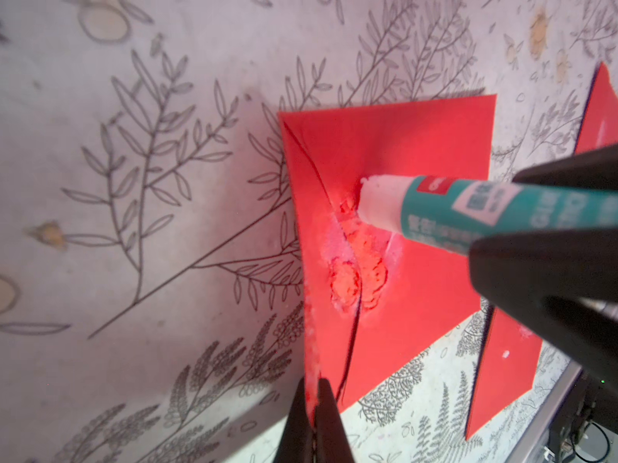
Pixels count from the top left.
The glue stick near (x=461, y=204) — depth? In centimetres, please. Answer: 6
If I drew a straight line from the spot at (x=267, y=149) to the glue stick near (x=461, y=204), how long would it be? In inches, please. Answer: 2
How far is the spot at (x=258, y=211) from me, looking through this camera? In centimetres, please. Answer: 7
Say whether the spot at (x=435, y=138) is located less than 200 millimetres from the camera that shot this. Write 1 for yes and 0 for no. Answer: 1
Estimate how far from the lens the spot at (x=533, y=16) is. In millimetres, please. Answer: 126
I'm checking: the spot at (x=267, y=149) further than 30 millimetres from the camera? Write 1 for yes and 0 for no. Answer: 1
